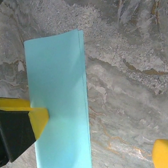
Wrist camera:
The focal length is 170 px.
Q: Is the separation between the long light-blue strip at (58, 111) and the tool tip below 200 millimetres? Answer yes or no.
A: Yes.
